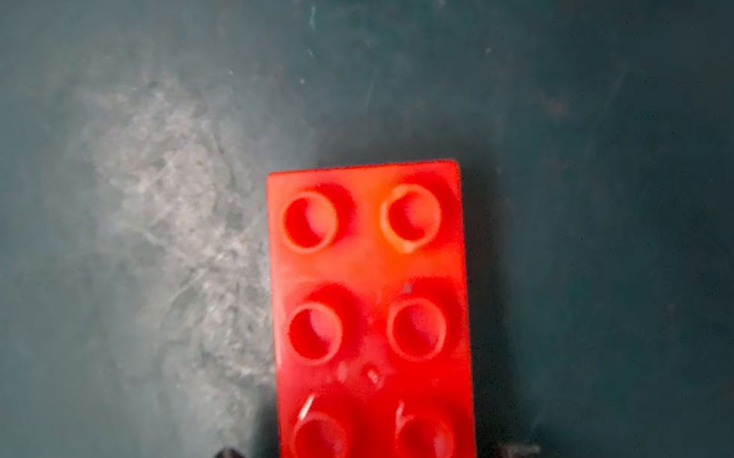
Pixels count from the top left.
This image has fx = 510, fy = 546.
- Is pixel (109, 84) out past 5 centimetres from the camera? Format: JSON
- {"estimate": true}
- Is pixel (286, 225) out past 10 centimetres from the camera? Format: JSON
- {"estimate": false}
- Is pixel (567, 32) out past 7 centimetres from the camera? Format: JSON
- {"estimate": true}
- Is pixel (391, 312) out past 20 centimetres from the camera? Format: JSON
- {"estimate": false}
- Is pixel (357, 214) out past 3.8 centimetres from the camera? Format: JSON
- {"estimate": true}
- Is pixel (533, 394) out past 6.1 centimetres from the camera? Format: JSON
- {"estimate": true}
